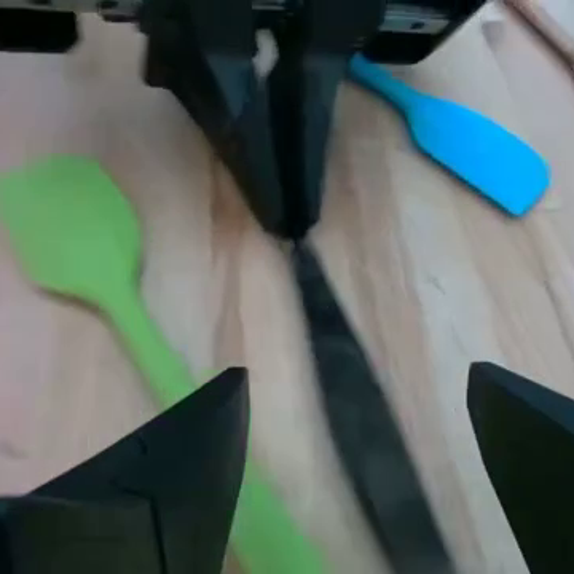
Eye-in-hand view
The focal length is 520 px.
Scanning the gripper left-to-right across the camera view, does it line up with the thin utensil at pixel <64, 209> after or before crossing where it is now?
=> before
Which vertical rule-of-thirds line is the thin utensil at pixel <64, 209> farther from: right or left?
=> right
